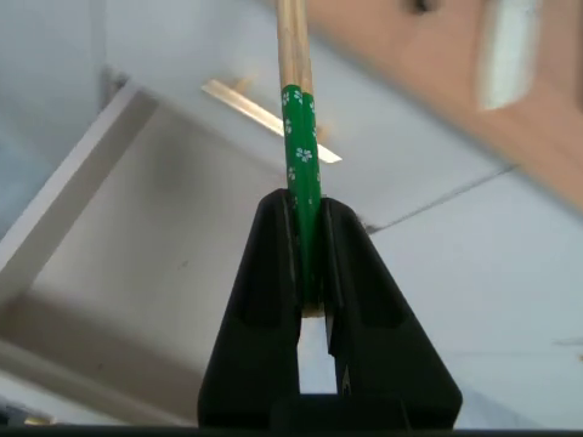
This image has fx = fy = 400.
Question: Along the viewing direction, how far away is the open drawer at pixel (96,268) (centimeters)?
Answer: Approximately 49.7 cm

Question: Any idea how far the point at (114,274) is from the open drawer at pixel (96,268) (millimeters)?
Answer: Approximately 24 mm

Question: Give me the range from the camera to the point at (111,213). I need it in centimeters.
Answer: Approximately 52.5 cm

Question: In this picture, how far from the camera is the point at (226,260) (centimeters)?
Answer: Approximately 56.3 cm

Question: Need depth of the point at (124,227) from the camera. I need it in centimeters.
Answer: Approximately 52.5 cm

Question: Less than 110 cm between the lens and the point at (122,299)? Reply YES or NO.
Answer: YES

